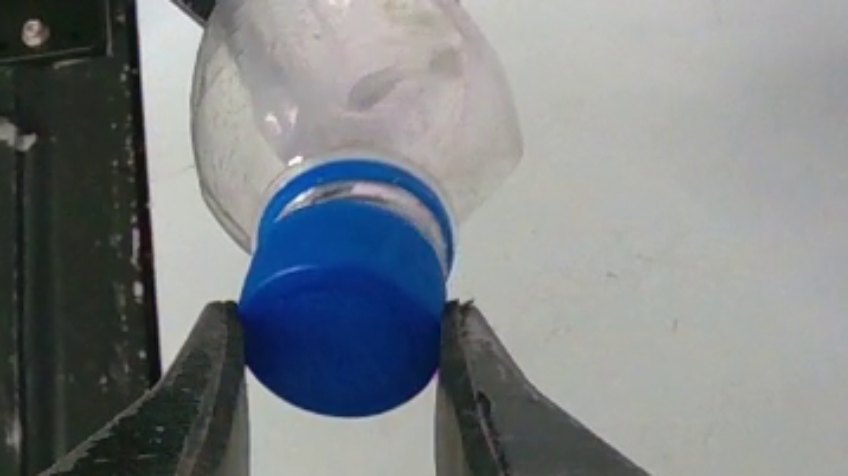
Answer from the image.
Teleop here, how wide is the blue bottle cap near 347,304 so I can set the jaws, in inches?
About 1.1 inches across.
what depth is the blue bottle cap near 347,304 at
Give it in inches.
Depth: 5.3 inches.
